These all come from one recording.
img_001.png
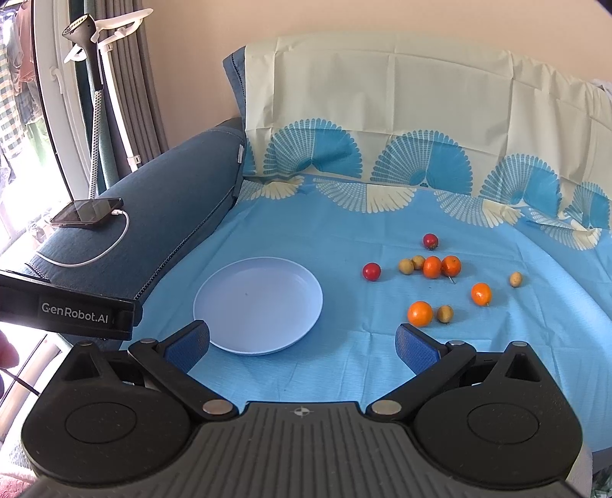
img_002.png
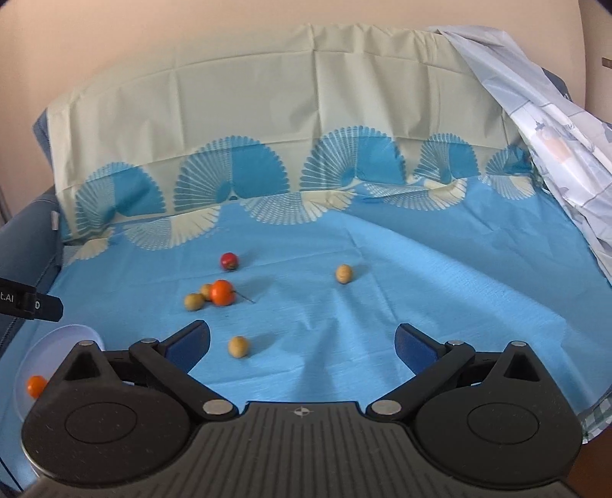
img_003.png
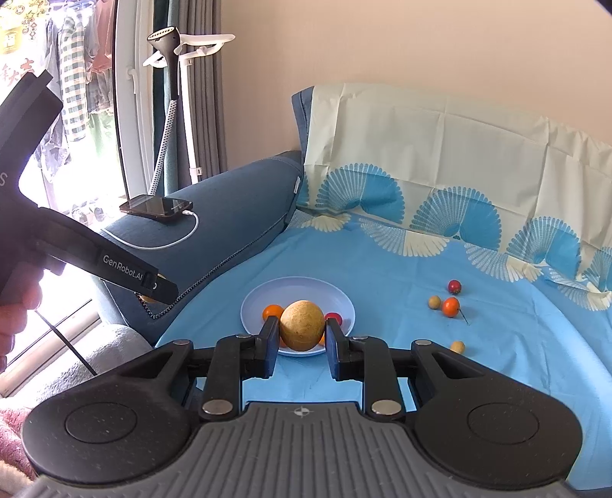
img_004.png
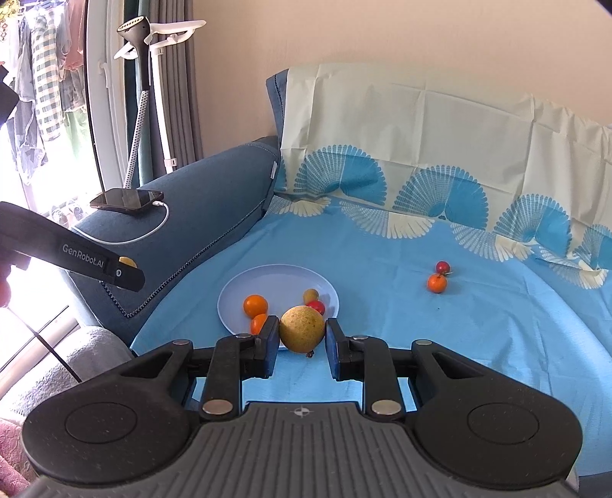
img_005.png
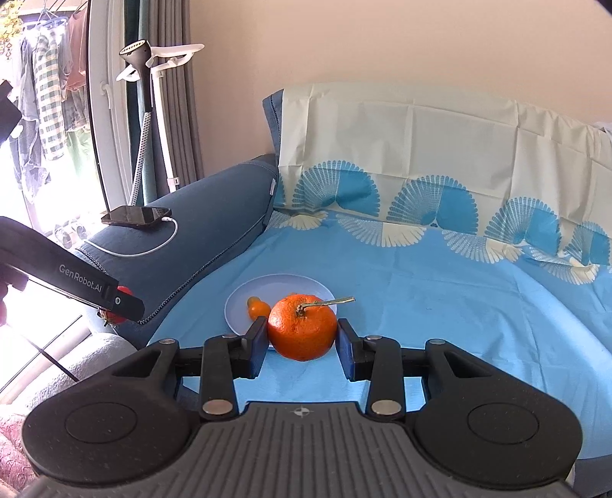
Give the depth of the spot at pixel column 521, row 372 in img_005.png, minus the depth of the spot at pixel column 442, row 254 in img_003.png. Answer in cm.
-33.8
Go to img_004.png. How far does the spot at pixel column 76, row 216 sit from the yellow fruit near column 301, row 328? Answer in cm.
257.5
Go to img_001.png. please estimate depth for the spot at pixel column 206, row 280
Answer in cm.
44.8
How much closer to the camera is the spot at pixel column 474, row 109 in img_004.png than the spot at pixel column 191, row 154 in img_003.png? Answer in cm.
33.9
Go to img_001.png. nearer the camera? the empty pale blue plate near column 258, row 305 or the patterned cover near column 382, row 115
empty pale blue plate
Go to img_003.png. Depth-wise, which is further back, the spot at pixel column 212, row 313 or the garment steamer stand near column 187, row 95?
garment steamer stand near column 187, row 95
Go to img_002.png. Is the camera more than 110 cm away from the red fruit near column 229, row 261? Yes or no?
No.
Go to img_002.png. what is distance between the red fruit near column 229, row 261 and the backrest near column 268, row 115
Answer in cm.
34.8
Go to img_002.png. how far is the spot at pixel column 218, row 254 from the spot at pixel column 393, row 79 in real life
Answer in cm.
56.8
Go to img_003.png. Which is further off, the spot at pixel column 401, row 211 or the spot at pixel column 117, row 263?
spot at pixel column 401, row 211
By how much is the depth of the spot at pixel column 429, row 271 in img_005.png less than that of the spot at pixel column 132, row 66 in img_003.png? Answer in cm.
22.1
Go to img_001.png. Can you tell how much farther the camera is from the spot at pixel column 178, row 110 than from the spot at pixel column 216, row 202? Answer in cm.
29.0
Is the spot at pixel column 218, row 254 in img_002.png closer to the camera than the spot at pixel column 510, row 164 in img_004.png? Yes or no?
Yes.
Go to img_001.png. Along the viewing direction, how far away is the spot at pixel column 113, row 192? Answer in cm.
45.0
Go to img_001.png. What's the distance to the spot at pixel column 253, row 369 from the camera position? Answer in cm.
35.3
